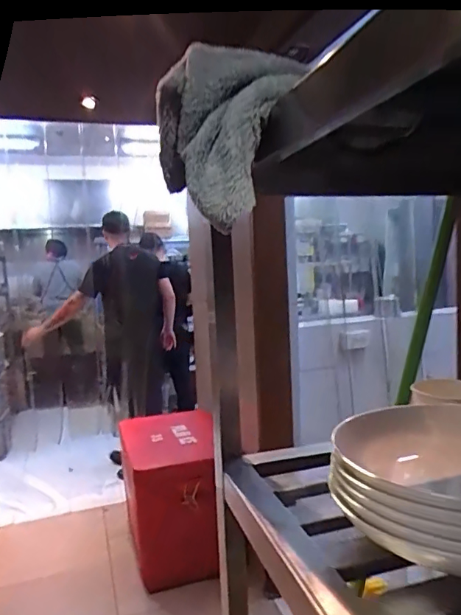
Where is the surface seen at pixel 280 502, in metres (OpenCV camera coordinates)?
(0.059, 0.227, 0.564)

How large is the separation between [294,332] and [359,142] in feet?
5.908

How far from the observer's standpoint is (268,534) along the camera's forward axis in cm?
50.4

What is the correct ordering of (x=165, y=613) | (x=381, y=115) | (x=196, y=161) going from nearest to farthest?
(x=381, y=115), (x=196, y=161), (x=165, y=613)

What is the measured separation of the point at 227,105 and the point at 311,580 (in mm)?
414

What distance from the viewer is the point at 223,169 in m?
0.392

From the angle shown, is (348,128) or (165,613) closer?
(348,128)

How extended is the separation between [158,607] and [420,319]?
5.466 feet

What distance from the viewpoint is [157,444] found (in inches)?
91.95

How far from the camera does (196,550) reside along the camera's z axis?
1988mm

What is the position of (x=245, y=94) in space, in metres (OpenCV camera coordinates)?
(0.013, -0.179, 0.409)

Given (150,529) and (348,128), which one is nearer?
(348,128)

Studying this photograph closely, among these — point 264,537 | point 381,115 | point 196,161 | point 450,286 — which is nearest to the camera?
point 381,115

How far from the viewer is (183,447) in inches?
88.96

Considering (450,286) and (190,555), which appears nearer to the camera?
(450,286)

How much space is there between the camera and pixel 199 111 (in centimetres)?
40.8

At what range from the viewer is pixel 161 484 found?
209.8cm

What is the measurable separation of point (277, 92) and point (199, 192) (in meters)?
0.107

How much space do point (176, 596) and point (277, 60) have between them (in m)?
2.121

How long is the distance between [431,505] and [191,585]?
1931mm

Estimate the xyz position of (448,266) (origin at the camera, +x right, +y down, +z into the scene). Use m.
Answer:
(0.451, -0.084, 1.001)

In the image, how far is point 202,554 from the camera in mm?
1984

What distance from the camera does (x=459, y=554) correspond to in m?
0.374
